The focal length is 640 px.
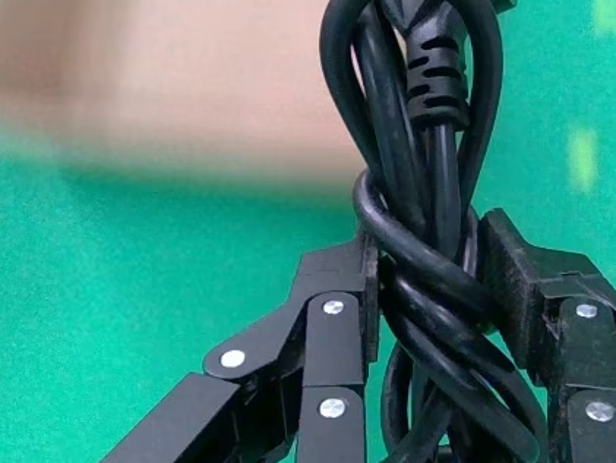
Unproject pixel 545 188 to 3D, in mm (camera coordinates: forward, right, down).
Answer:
(288, 112, -20)

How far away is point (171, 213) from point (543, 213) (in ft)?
0.597

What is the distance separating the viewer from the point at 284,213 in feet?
1.034

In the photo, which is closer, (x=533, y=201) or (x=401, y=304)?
(x=401, y=304)

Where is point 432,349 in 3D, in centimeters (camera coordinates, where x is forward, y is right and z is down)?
(13.3, 2.7, 2.5)

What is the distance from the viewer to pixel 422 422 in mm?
139

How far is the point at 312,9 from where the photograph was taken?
325mm

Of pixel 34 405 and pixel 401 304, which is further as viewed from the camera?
pixel 34 405

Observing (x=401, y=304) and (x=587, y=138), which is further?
(x=587, y=138)

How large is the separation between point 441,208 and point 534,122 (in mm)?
184

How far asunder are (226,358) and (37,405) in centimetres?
25.8

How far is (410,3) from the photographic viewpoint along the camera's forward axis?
0.136 meters

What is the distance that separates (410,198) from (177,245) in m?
0.208

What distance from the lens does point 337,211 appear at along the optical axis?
0.308 meters

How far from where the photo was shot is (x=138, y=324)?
12.78 inches

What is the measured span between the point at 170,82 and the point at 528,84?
181mm

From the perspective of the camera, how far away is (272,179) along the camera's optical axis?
319mm

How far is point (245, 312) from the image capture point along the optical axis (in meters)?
0.314

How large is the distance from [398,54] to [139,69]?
0.769 ft

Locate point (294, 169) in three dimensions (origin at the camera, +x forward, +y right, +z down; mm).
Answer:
(315, -5, -30)

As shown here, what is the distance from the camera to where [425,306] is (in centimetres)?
13.3
